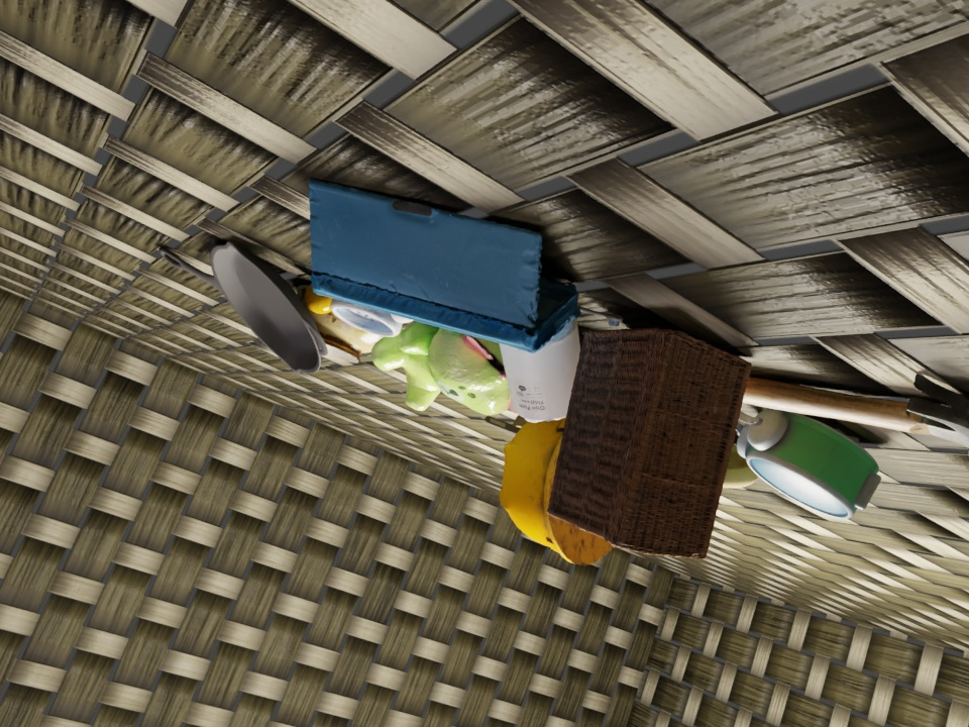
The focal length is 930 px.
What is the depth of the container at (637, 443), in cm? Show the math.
Edges: (672, 329), (621, 547)
Real size ≈ 20.2 cm
Size in the image = √((672 − 621)² + (547 − 329)²) = 224 px
Depth = focal length × real size ÷ size in the image = 930 × 20.2 ÷ 224 = 83.9 cm
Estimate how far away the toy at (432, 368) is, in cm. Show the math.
Edges: (373, 364), (501, 372)
Real size ≈ 14.8 cm
Size in the image = √((501 − 373)² + (372 − 364)²) = 128 px
Depth = focal length × real size ÷ size in the image = 930 × 14.8 ÷ 128 = 107.5 cm
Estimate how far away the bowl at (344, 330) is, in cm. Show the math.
Edges: (302, 299), (377, 356)
Real size ≈ 12.3 cm
Size in the image = √((377 − 302)² + (356 − 299)²) = 94 px
Depth = focal length × real size ÷ size in the image = 930 × 12.3 ÷ 94 = 121.7 cm
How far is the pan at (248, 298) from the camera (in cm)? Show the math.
Edges: (166, 246), (310, 372)
Real size ≈ 24.4 cm
Size in the image = √((310 − 166)² + (372 − 246)²) = 191 px
Depth = focal length × real size ÷ size in the image = 930 × 24.4 ÷ 191 = 118.8 cm
